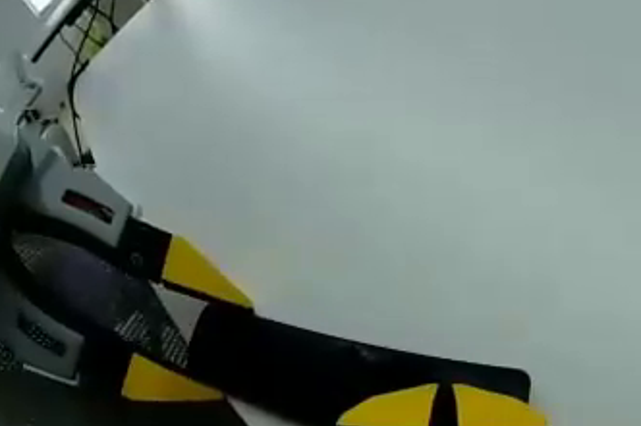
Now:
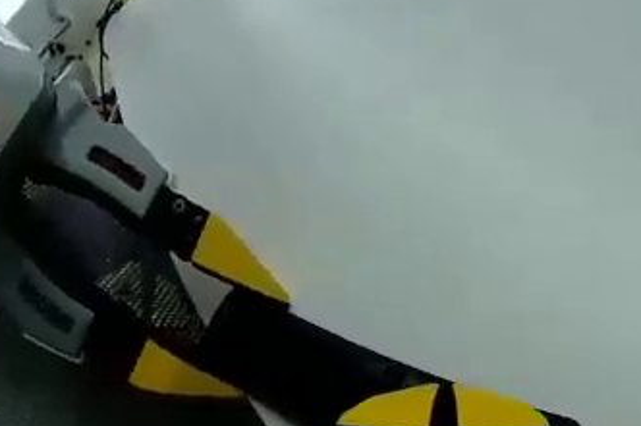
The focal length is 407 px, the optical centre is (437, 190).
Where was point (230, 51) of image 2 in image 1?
[192, 89]
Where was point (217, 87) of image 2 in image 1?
[183, 126]
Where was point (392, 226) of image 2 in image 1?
[359, 233]
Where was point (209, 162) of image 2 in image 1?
[183, 199]
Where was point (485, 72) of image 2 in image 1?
[434, 70]
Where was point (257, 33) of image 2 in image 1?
[216, 68]
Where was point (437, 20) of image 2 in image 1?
[383, 28]
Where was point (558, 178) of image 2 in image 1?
[517, 161]
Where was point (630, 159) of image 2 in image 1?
[587, 130]
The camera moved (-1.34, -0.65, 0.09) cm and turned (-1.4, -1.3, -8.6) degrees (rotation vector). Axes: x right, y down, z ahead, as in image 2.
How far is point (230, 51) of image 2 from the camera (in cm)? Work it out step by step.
Same point in image 1: (192, 89)
Lens distortion: too large to triangulate
Estimated depth: about 30.6 cm
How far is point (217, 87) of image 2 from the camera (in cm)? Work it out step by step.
Same point in image 1: (183, 126)
Lens distortion: too large to triangulate
Estimated depth: about 27.9 cm
